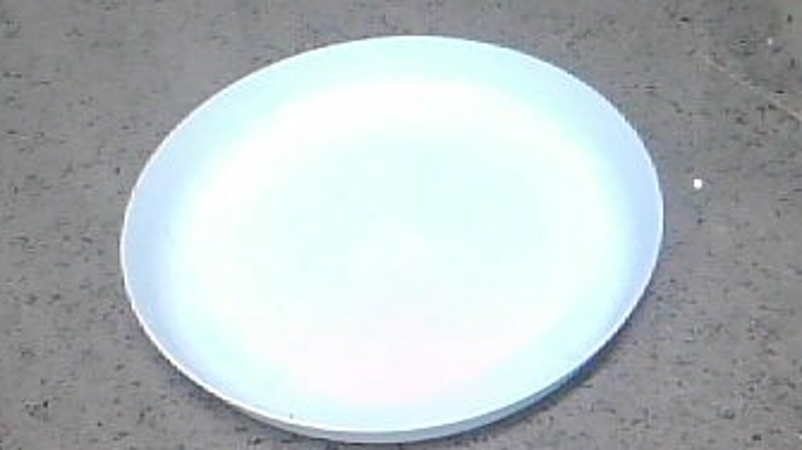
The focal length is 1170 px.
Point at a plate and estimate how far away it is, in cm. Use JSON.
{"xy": [393, 233], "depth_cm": 41.3}
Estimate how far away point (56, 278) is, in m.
0.420
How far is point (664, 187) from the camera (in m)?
0.420
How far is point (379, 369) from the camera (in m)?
0.377
